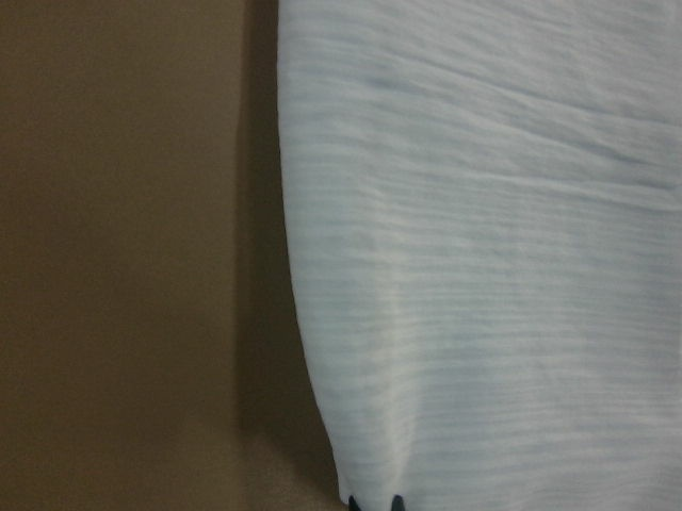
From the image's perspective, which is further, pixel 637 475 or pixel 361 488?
pixel 637 475

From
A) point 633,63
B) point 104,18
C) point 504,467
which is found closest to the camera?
point 104,18

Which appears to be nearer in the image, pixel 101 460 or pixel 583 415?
pixel 101 460

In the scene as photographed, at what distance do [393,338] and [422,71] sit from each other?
87 mm

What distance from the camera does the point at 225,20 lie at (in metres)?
0.145

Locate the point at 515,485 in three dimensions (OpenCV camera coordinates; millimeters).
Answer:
(60, 78, 170)

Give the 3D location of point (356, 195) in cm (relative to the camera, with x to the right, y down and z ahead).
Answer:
(0.5, -1.9, 15.1)

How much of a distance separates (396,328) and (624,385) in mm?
104

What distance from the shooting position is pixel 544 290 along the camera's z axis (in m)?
0.182

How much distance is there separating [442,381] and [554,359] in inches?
1.89

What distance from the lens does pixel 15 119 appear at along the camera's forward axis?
0.131 meters

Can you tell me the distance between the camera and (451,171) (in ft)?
0.547

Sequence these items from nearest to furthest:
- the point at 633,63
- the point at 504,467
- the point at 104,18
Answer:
the point at 104,18, the point at 504,467, the point at 633,63

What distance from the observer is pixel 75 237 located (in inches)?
5.36

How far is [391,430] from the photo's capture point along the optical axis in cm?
14.8

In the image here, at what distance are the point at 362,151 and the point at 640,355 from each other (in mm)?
139

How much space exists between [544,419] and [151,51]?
6.90 inches

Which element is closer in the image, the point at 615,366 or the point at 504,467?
the point at 504,467

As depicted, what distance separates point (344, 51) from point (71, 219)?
0.093 metres

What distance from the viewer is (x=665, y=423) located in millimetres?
196

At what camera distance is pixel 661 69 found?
0.193 m

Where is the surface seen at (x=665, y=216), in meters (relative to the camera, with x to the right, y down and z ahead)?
(0.129, -0.017, 0.198)

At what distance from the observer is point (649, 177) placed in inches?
7.64
